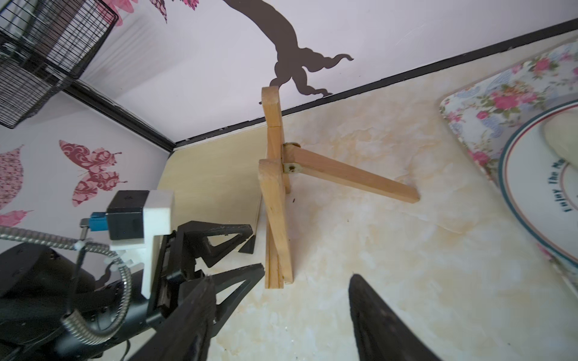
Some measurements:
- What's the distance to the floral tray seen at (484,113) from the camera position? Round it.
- 30 cm
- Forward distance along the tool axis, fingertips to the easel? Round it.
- 10 cm
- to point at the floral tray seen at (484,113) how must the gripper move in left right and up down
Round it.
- 30 cm right and 3 cm up
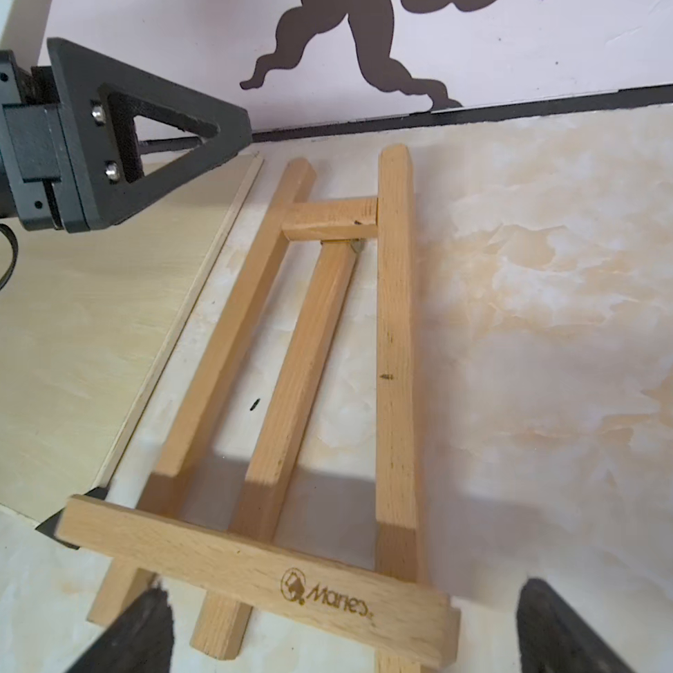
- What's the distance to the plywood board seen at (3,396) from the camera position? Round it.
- 37 cm
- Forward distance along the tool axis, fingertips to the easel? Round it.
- 4 cm
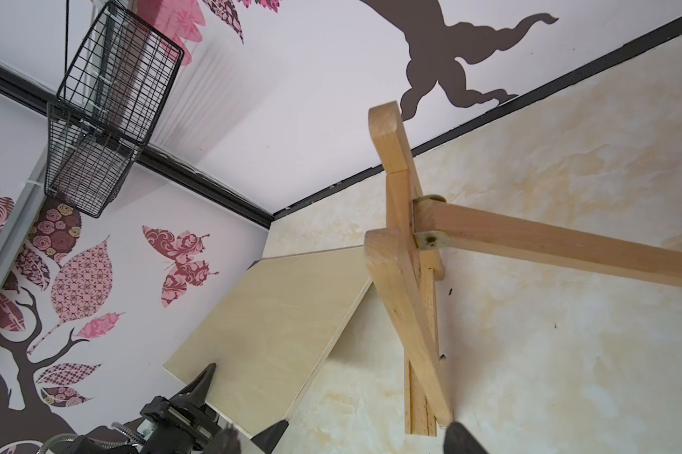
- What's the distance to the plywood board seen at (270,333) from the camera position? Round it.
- 48 cm
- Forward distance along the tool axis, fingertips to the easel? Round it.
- 9 cm
